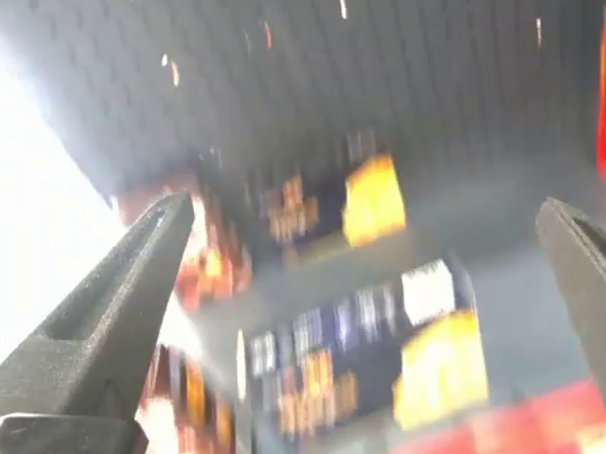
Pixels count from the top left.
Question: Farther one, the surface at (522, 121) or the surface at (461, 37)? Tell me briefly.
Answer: Probably the surface at (522, 121).

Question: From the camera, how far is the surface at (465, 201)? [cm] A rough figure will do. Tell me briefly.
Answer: Roughly 45cm from the viewpoint.

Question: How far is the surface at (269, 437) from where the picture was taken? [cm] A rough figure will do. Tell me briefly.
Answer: Roughly 33cm from the viewpoint.

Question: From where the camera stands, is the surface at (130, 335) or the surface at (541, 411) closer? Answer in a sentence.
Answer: That would be the surface at (130, 335).

